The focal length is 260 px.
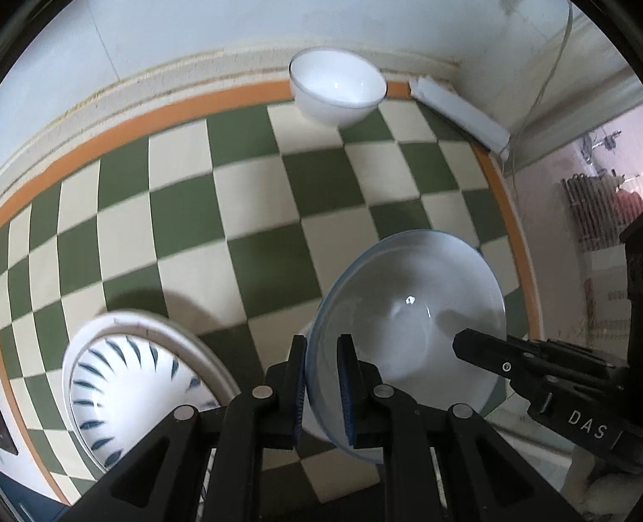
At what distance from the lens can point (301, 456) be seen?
21.3 cm

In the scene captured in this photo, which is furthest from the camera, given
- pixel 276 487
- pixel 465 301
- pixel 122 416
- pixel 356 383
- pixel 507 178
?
pixel 507 178

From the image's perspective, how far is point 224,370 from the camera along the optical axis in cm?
18.9

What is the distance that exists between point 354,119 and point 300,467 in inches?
15.44

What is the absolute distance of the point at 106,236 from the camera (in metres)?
0.209

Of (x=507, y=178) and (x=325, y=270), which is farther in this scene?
(x=507, y=178)

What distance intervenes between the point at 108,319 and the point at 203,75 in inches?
12.17

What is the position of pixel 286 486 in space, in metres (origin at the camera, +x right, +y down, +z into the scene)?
(-0.039, 0.248, 0.201)

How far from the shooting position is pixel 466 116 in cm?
32.4

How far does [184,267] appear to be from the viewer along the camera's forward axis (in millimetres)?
225

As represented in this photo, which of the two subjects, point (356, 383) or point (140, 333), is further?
point (140, 333)

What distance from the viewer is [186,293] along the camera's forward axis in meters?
0.221

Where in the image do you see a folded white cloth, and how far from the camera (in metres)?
(462, 115), 0.323 metres

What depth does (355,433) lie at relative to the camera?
60mm

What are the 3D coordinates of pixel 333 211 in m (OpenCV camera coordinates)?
(0.012, -0.052, 0.267)

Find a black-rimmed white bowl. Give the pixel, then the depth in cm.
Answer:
[338,90], 27.0 cm

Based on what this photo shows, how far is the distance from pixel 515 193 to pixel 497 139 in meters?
0.109

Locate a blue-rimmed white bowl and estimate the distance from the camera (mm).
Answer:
(407, 313), 152 mm

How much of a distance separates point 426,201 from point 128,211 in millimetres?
347

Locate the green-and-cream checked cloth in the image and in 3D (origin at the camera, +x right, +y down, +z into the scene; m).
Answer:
[235,208], at (-0.086, -0.054, 0.245)

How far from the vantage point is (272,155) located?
0.865 ft
